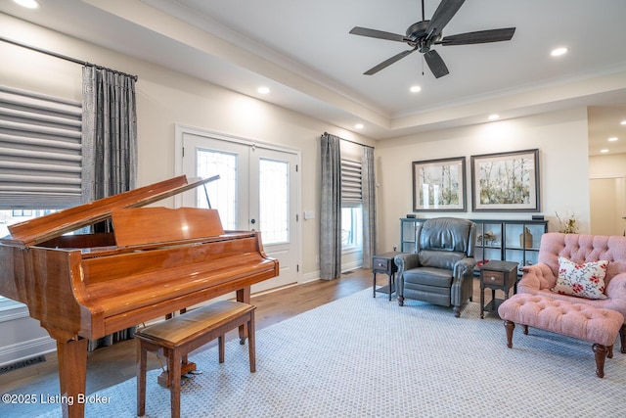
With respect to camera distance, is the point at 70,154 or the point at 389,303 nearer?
the point at 70,154

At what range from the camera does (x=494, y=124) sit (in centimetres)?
555

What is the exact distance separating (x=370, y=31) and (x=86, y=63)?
2468mm

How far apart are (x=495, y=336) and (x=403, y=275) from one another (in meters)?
1.12

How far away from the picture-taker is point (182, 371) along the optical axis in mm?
2152

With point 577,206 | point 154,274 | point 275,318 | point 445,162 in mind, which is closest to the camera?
point 154,274

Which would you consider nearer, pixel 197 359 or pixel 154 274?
pixel 154 274

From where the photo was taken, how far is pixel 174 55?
124 inches

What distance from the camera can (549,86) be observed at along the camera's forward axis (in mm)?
4574

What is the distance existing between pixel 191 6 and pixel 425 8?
2208mm

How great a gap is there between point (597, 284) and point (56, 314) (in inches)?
159

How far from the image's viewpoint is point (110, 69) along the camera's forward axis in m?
2.82

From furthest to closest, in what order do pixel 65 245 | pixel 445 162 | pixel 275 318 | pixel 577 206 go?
pixel 445 162 > pixel 577 206 > pixel 275 318 > pixel 65 245

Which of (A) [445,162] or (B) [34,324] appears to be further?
(A) [445,162]

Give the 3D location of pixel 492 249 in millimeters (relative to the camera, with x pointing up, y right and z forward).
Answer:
(-709, 3172, 5445)

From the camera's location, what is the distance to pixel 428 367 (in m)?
2.34

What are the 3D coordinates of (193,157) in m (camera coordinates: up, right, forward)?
(0.61, -1.42, 3.64)

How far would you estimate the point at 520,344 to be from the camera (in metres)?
2.73

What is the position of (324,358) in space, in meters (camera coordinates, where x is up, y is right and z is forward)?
(-1.21, 0.09, 2.49)

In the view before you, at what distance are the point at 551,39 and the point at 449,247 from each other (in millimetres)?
2600

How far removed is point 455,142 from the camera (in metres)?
5.95

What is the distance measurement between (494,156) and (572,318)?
12.9ft

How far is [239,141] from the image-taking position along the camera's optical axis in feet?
13.6
